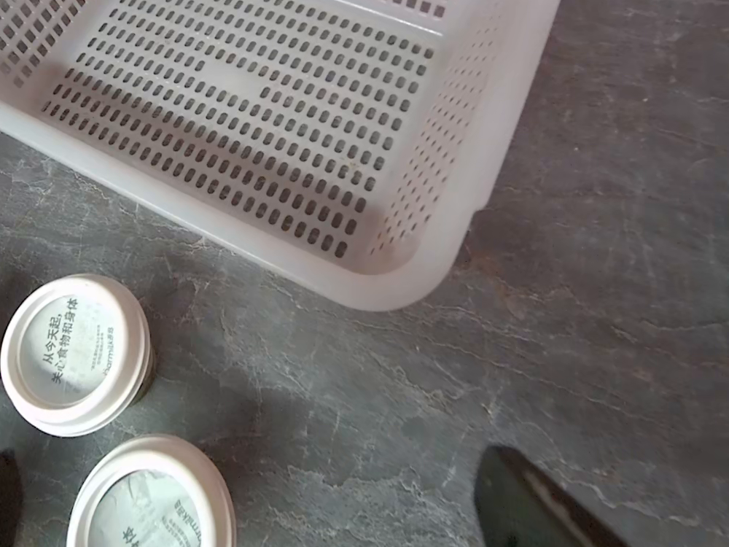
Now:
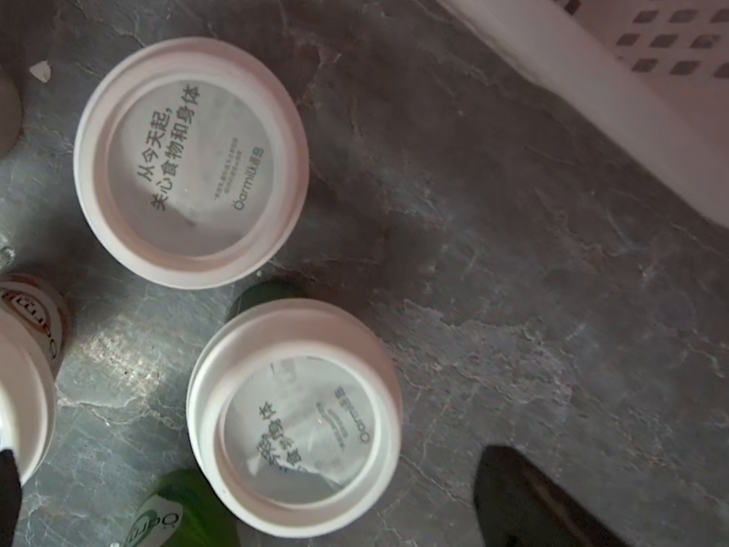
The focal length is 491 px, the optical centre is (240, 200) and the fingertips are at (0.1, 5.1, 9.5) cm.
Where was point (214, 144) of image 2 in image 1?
[88, 332]
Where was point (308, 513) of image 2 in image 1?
out of view
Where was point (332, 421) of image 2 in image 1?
[177, 535]
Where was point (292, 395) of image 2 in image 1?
[148, 517]
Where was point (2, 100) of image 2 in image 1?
out of view
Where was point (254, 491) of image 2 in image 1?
out of view
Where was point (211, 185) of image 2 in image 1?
[88, 360]
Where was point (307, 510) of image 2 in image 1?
out of view
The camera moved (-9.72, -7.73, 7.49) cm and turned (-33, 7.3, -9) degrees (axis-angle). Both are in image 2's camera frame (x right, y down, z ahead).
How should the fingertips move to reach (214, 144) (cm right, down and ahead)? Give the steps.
Same point in image 1: (88, 332)
Lens distortion: small
Without the rotation = (88, 332) rotated by (33, -7.3, 9) degrees = (12, 7)
Shift in x = 12 - 214 = -202 px
Pixels from centre = 12 - 240 = -228 px
Depth = (focal length * move right - pixels from centre * move ahead) / shift = (491 * (-9.72) - (-228) * 7.49) / (-202) = (-4772.52 - (-1707.72)) / (-202) = -3064.8 / (-202) = 15.2 cm
Right of the camera = (x - centre x) * depth / focal length = (214 - 240) * 15.2 / 491 = -0.8 cm
Down from the camera = (y - centre y) * depth / focal length = (144 - 200) * 15.2 / 491 = -1.7 cm
From the fingertips = (right, down, depth) - fingertips = (-0.8, -1.7, 15.2) - (0.1, 5.1, 9.5) = (-0.9, -6.8, 5.7) cm
Is that point where the fingertips would close? no
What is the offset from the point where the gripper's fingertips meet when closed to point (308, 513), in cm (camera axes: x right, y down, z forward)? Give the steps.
Same point in image 1: out of view, so can't triangulate
Depth by eye ≈ 16.0 cm
Right of the camera ≈ 2.2 cm
Down from the camera ≈ 9.5 cm
From the fingertips = (right, down, depth) - fingertips = (2.2, 9.5, 16.0) - (0.1, 5.1, 9.5) = (2.1, 4.4, 6.5) cm
Is that point where the fingertips would close? no
